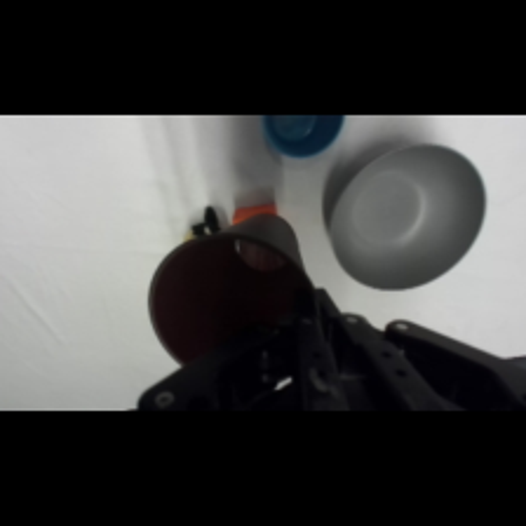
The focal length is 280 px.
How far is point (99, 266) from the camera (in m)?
0.42
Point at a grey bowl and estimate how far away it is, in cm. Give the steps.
Pixel: (409, 217)
Opposite edges: (362, 170), (454, 261)
Span in pixels = √((454 - 362)² + (261 - 170)²) = 129 px
True span ≈ 15.9 cm
Distance from the camera = focal length × true span / span in pixels = 280 × 15.9 / 129 = 34.5 cm
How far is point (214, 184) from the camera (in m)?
0.37
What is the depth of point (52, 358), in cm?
48.0
